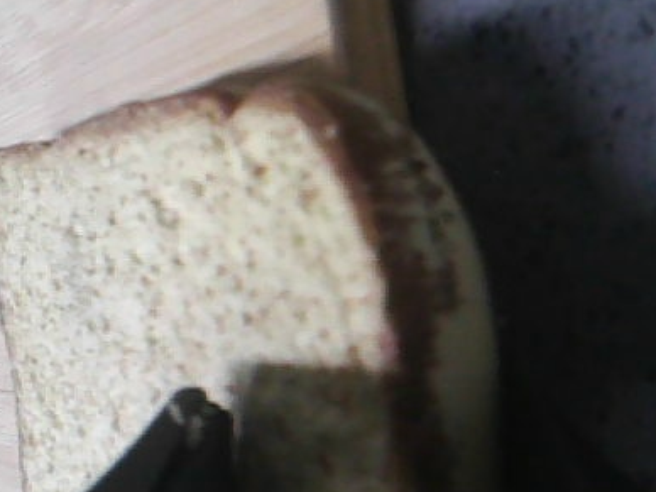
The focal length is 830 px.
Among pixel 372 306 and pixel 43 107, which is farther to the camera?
pixel 43 107

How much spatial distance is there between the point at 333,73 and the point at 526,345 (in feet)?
0.181

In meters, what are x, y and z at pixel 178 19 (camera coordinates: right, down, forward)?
(-0.031, -0.047, 0.171)

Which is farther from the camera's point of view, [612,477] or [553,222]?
[553,222]

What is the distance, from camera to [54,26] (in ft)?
0.690

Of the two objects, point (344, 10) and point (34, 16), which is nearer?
point (344, 10)

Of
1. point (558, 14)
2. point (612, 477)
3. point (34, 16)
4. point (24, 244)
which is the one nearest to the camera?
point (612, 477)

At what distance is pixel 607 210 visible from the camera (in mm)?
124

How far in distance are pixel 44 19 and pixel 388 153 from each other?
147 millimetres

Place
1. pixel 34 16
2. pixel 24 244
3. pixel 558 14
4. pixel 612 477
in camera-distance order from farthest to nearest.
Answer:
pixel 34 16 > pixel 24 244 > pixel 558 14 > pixel 612 477

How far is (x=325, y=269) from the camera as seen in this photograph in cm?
9.9

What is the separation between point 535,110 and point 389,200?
0.045 meters

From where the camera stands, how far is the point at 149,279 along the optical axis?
5.48 inches

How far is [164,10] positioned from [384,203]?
0.099 metres

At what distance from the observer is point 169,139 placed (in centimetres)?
13.2

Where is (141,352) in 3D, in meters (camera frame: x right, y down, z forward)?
(-0.032, 0.018, 0.144)

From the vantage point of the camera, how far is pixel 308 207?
10.2cm

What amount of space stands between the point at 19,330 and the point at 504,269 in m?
0.114

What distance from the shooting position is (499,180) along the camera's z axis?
136 mm

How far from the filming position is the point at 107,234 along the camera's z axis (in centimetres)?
15.2

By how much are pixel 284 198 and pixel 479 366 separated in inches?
1.25

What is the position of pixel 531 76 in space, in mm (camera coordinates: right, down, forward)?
(32, -27, 130)

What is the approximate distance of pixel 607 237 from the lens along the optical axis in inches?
4.89
